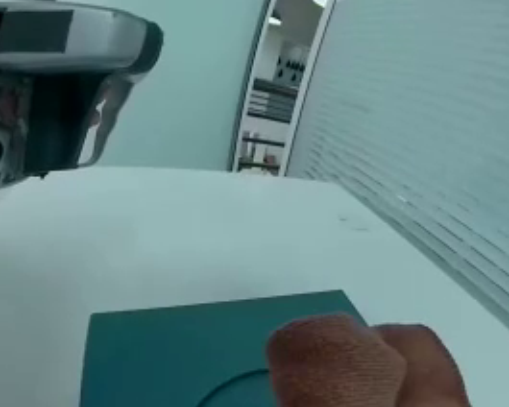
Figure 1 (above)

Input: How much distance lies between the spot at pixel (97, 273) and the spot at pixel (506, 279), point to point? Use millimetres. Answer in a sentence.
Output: Taking depth into account, the spot at pixel (97, 273) and the spot at pixel (506, 279) are 487 millimetres apart.
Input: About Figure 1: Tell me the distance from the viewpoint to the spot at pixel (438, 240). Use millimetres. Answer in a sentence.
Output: The spot at pixel (438, 240) lies at roughly 398 millimetres from the camera.
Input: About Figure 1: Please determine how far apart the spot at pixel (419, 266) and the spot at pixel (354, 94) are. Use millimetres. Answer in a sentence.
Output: The distance from the spot at pixel (419, 266) to the spot at pixel (354, 94) is 461 millimetres.
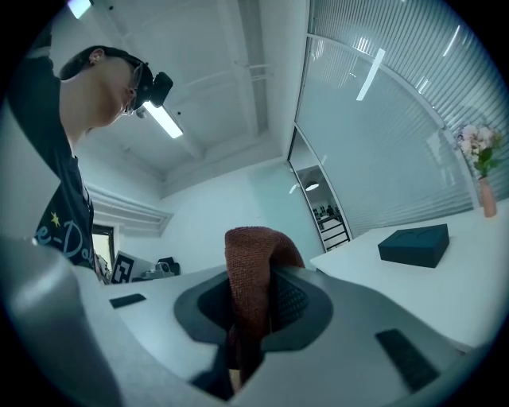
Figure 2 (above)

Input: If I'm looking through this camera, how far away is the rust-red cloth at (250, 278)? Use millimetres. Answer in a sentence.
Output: The distance from the camera to the rust-red cloth at (250, 278) comes out to 72 millimetres.
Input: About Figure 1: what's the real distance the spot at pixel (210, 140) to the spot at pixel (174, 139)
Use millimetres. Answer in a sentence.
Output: Measured point to point, the spot at pixel (210, 140) and the spot at pixel (174, 139) are 209 millimetres apart.
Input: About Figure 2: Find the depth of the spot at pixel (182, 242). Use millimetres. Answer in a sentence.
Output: From where the picture was taken, the spot at pixel (182, 242) is about 2185 millimetres away.
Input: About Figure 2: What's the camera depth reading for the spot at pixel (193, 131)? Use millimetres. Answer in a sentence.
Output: The picture puts the spot at pixel (193, 131) at a depth of 2123 millimetres.
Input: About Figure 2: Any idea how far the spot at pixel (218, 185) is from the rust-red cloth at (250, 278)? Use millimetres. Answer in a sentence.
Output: distance from the spot at pixel (218, 185) to the rust-red cloth at (250, 278) is roughly 2443 millimetres
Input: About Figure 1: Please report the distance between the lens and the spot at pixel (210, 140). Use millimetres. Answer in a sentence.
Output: From the lens, the spot at pixel (210, 140) is about 1830 millimetres away.
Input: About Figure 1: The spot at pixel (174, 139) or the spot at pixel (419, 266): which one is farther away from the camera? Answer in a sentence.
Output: Comparing the spot at pixel (419, 266) and the spot at pixel (174, 139), the more distant object is the spot at pixel (174, 139).
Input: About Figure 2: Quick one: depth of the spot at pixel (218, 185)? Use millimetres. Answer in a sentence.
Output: In camera coordinates, the spot at pixel (218, 185) has a depth of 2360 millimetres.
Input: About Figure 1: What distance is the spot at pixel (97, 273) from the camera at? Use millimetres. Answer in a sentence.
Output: The picture puts the spot at pixel (97, 273) at a depth of 288 millimetres.
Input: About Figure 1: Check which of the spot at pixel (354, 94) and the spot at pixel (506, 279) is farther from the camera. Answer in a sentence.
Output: Of the spot at pixel (354, 94) and the spot at pixel (506, 279), the one farther from the camera is the spot at pixel (354, 94).
